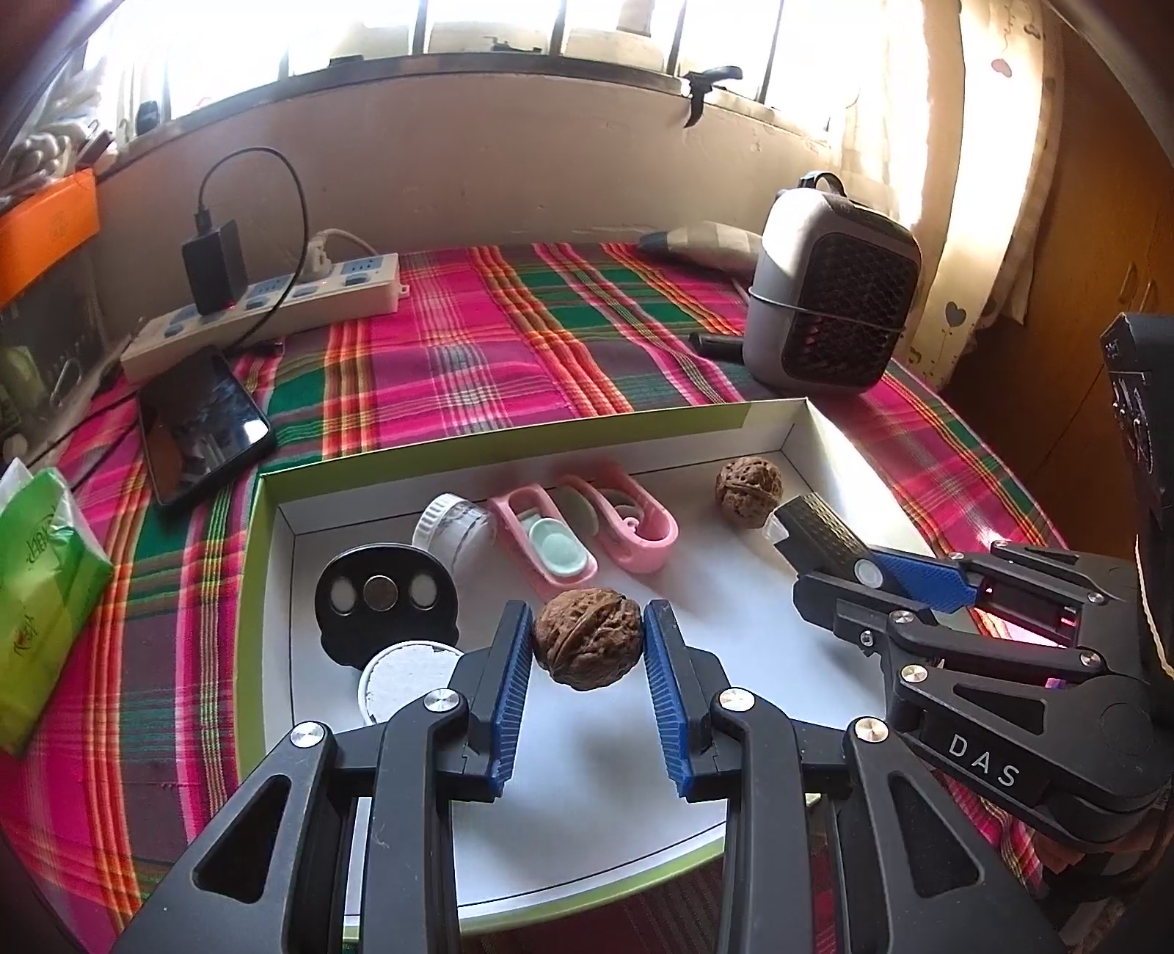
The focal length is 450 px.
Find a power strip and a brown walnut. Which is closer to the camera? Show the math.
Power strip: at (286, 315), depth ~ 25.1 cm
Brown walnut: at (585, 637), depth ~ 10.7 cm
Compare the depths: 10.7 < 25.1
Closer to the camera: brown walnut
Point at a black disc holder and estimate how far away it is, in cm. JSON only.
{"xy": [386, 599], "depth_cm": 11.9}
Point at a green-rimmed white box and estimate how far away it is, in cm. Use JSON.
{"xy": [268, 558], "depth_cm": 12.4}
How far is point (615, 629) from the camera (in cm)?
10.8
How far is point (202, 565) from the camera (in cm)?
13.8
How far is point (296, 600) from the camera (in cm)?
13.7
